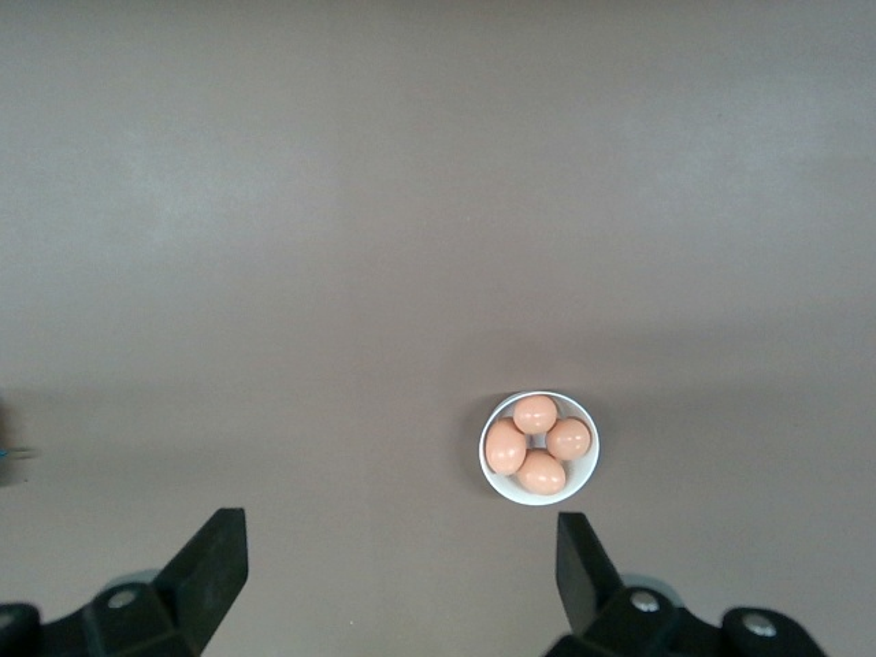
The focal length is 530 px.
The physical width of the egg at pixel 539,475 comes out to 5 cm.
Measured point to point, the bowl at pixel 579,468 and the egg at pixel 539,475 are 5 cm apart.
